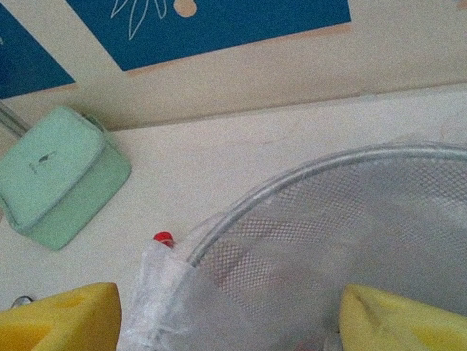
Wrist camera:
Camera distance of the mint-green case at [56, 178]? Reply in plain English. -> Approximately 67.0cm.
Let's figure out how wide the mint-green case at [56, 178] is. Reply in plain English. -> Around 23.6cm across.
